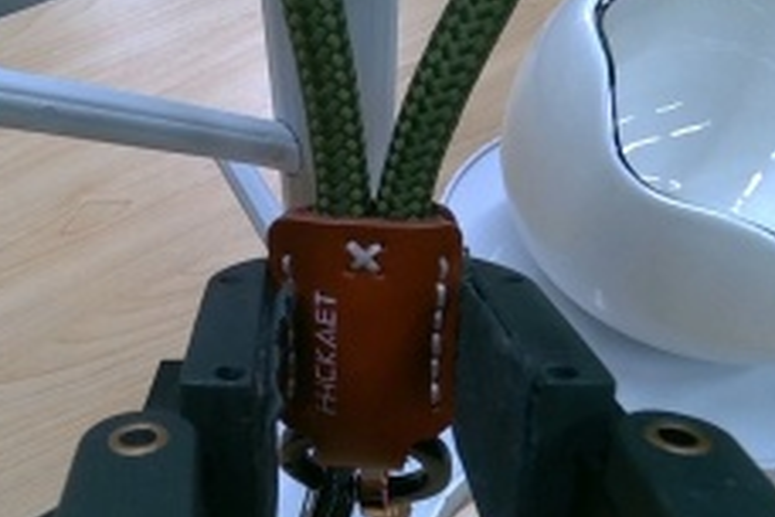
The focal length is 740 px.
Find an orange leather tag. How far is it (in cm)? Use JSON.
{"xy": [365, 270], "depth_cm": 9.1}
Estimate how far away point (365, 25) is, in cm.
9.3
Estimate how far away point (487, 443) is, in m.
0.087
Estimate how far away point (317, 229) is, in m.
0.091
